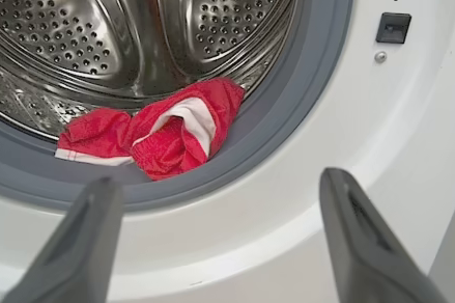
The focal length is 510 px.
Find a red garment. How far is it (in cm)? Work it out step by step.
Pixel: (165, 140)
Endpoints: (71, 159), (234, 116)
Size in pixels = √((234 − 71)² + (159 − 116)²) = 169 px
Real size ≈ 13.3 cm
Depth = focal length × real size / size in pixels = 510 × 13.3 / 169 = 40.1 cm
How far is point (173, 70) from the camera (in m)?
0.630
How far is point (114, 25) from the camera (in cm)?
62.4
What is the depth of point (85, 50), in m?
0.625
